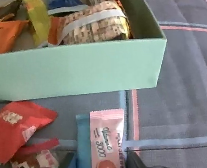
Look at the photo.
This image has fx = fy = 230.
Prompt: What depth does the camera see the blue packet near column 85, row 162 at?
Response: The blue packet near column 85, row 162 appears at a camera distance of 13.4 centimeters.

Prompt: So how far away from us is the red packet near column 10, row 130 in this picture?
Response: In this image, the depth of the red packet near column 10, row 130 is roughly 16.0 centimeters.

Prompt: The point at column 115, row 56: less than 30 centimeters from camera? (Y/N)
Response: Y

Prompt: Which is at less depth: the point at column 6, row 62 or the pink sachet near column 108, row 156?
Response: In the depth comparison of the point at column 6, row 62 and the pink sachet near column 108, row 156, the closer one is the pink sachet near column 108, row 156.

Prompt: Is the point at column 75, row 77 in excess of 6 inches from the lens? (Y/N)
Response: Y

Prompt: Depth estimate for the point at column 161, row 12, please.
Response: Seen from the camera, the point at column 161, row 12 lies at a depth of 31.8 centimeters.

